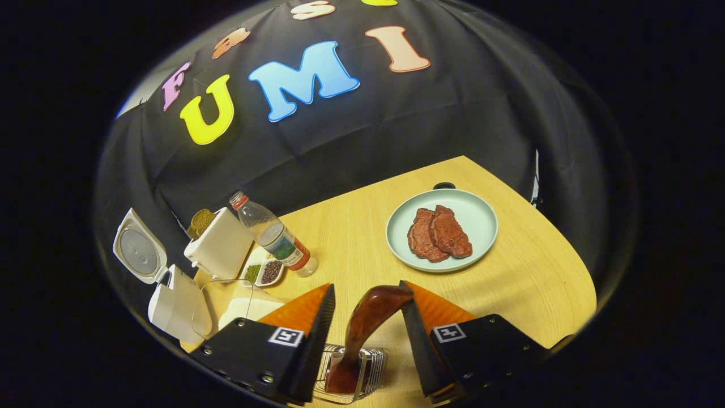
The distance between the lens and the pale green plate located at column 476, row 215 is 11.1 inches.
The point at column 349, row 310 sits 9.5 inches from the camera.
In camera coordinates, the dark wooden spoon located at column 365, row 323 has a depth of 3.8 inches.
A straight line from the point at column 244, row 211 to the dark wooden spoon located at column 365, row 323 would be 10.0 inches long.
In the real scene, the pale green plate located at column 476, row 215 and the wooden table located at column 351, row 226 are separated by 10.5 inches, point to point.
The distance from the camera to the point at column 241, row 247 is 18.0 inches.
